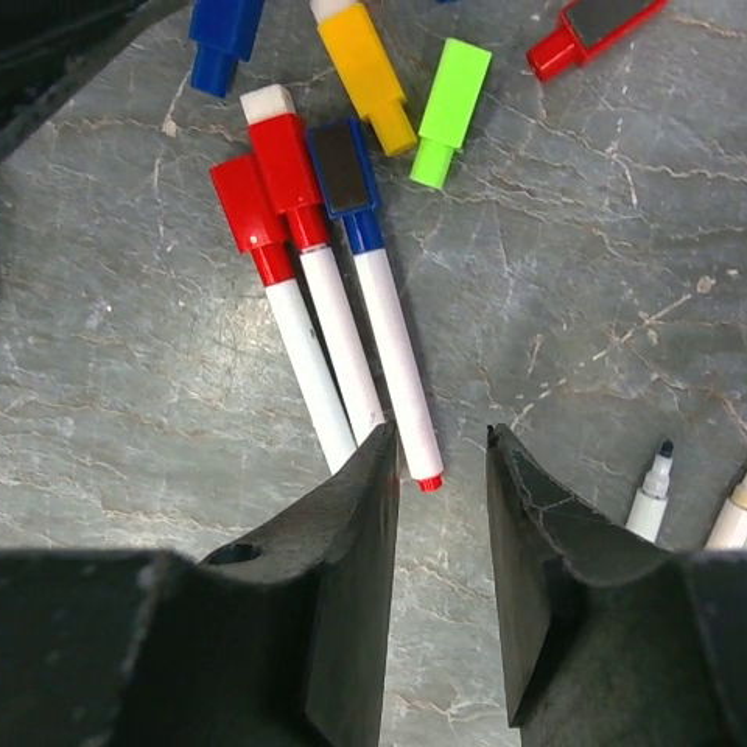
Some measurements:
Operator: Please, the length of the green cap at (466, 63)?
[A] 7 centimetres
[B] 3 centimetres
Robot: B
Operator: From where this photo was taken, how far away is the blue cap at (223, 24)?
[A] 15 centimetres
[B] 7 centimetres
Robot: A
Operator: the green cap at (466, 63), width
Robot: 1 centimetre
Operator: What is the true 3D distance from the green cap at (466, 63) to the red cap at (257, 229)?
[A] 12 centimetres
[B] 7 centimetres
Robot: B
